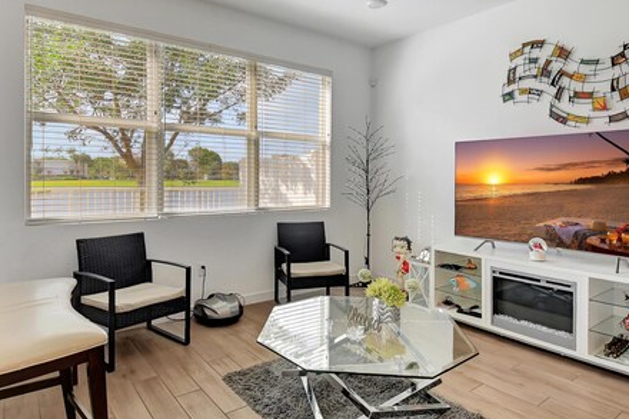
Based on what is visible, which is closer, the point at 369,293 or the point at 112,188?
the point at 369,293

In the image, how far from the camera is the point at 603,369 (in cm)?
285

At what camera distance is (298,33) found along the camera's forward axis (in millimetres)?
4201

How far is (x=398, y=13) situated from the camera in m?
3.79

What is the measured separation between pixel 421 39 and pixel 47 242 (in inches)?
152

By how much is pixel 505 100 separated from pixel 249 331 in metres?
2.90

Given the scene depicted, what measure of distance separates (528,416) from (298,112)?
322cm

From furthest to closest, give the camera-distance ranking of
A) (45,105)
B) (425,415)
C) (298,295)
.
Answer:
1. (298,295)
2. (45,105)
3. (425,415)

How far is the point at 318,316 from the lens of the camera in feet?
8.70

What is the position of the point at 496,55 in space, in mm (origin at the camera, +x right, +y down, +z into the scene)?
(1623, -1379, 3627)

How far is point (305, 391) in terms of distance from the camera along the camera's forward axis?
242 centimetres

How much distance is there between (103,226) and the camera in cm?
325

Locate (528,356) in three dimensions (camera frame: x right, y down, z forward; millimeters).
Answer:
(1507, 1027, 3047)

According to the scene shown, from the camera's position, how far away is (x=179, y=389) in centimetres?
251

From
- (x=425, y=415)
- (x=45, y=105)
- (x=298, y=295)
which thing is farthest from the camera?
(x=298, y=295)

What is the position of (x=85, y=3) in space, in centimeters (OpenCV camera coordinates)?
(-170, -153, 300)

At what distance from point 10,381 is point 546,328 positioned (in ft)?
10.2

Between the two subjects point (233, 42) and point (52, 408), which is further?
point (233, 42)

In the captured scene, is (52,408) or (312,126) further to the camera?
(312,126)

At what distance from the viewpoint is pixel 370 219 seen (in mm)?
4945

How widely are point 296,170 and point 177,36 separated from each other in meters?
1.72

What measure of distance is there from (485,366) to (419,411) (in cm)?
86

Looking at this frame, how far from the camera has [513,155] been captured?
3458 millimetres
